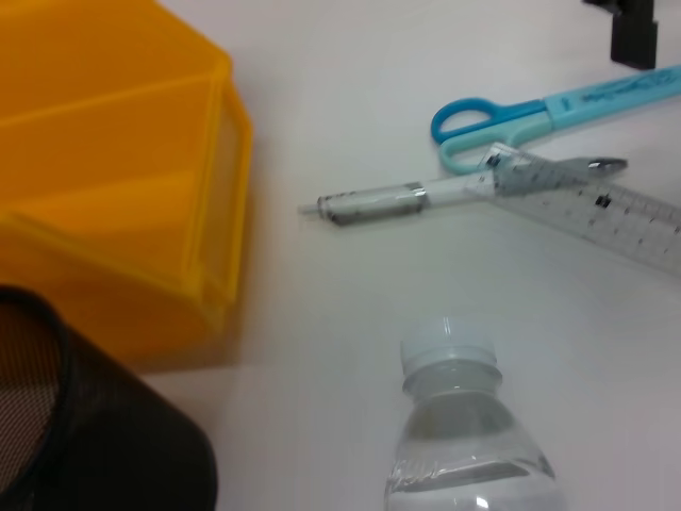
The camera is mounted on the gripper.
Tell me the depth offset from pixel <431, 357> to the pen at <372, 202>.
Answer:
5.7 cm.
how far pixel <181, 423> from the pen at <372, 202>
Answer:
13.2 cm.
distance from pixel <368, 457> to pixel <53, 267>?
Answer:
13.4 cm.
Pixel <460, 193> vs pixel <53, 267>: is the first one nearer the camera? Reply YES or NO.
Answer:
NO.
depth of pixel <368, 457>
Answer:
24.9 cm.
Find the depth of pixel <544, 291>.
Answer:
26.7 cm.
